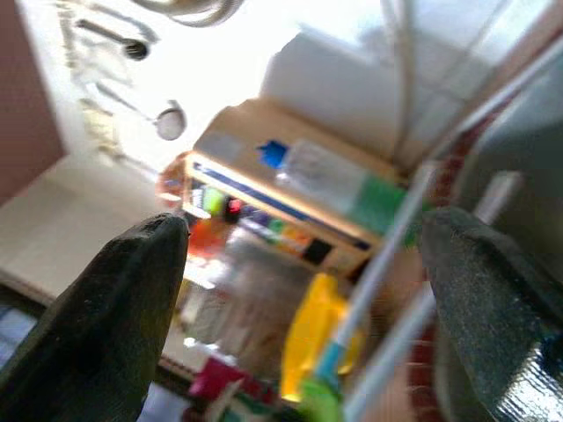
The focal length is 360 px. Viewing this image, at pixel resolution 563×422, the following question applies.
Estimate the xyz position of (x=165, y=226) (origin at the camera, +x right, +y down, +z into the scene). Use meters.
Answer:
(-0.029, 0.005, 0.087)

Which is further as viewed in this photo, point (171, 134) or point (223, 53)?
point (171, 134)

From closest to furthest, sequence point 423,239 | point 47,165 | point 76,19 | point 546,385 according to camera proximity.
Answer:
point 546,385 → point 423,239 → point 76,19 → point 47,165

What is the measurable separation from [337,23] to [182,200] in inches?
13.03

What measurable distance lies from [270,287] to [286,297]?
31 millimetres

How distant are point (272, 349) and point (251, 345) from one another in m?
0.031

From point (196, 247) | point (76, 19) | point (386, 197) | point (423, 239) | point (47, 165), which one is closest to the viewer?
point (423, 239)

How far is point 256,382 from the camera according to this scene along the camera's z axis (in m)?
0.546

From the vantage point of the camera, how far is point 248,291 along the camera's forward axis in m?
0.532

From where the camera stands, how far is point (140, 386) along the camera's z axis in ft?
0.229

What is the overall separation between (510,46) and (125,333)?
0.485 meters

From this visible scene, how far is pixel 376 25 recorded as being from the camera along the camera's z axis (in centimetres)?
43.6

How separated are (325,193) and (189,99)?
14.94 inches

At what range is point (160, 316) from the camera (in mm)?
79

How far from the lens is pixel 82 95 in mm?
752

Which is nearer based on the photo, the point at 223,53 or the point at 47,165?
the point at 223,53

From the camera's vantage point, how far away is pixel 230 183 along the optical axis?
1.531ft

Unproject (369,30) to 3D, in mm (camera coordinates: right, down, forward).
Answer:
(110, -220, 443)

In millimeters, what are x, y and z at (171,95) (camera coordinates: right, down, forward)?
(-209, -206, 660)

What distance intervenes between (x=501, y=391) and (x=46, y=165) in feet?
3.489

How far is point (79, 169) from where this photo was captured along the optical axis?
0.976 m

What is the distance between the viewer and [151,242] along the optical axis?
77 mm

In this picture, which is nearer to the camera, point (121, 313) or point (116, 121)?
point (121, 313)
